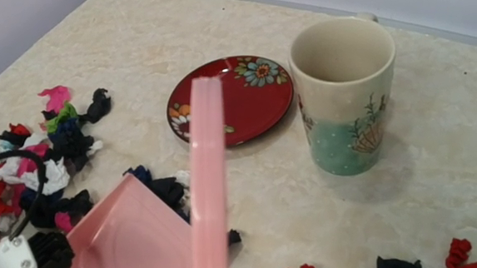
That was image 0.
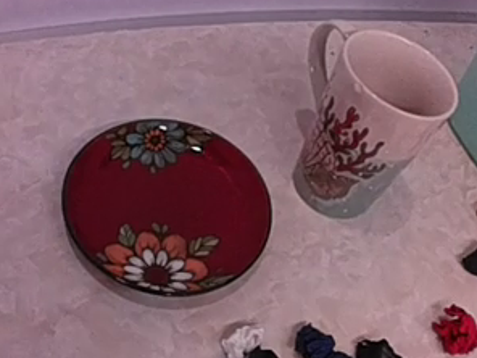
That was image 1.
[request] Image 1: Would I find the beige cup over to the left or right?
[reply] right
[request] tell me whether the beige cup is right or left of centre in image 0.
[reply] right
